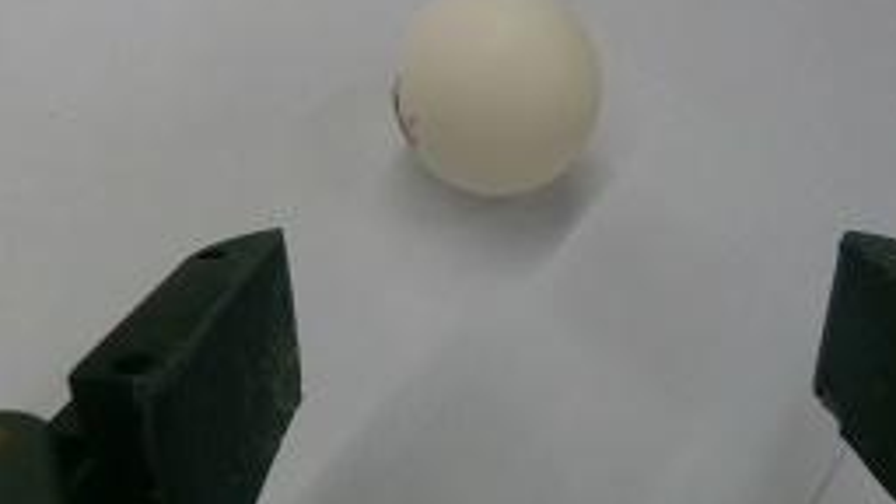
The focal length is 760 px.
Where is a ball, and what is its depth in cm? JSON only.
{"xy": [498, 85], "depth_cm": 12.9}
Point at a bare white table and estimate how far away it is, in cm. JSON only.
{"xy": [33, 138], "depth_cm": 15.4}
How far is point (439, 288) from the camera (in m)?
0.149
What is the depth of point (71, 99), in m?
0.159
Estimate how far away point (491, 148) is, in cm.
13.4
